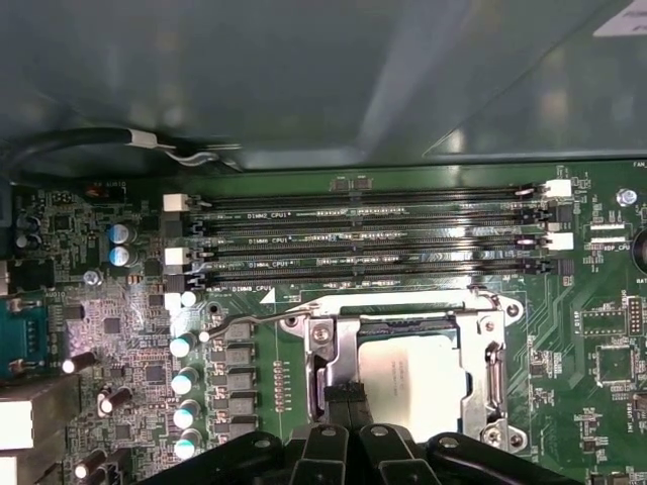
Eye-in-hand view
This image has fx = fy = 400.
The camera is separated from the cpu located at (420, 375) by 0.16 m.
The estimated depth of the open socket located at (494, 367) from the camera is 0.16 m.
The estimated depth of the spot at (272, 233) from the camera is 0.17 m.
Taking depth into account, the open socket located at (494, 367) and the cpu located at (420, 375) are 0.03 m apart.
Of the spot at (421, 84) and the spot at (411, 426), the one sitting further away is the spot at (411, 426).
